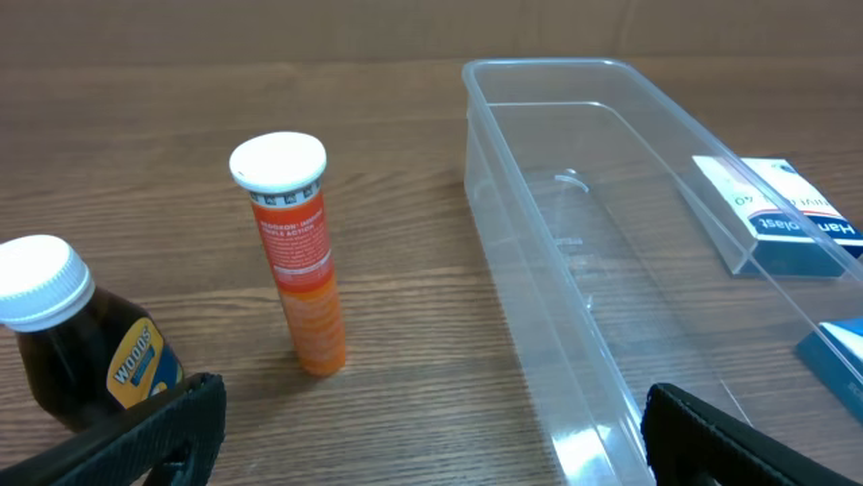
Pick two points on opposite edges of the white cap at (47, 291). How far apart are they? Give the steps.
Physical size ≈ 3.3 cm
Edges: (47, 235), (47, 327)
Size in the image = 327 - 235 = 92 px
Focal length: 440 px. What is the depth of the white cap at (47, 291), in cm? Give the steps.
Distance from the camera = focal length × physical size / size in the image = 440 × 3.3 / 92 = 15.8 cm
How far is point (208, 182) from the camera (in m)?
0.36
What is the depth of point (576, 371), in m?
0.18
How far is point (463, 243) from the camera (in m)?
0.33
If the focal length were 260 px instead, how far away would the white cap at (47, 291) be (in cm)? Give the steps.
Distance from the camera = focal length × physical size / size in the image = 260 × 3.3 / 92 = 9.3 cm
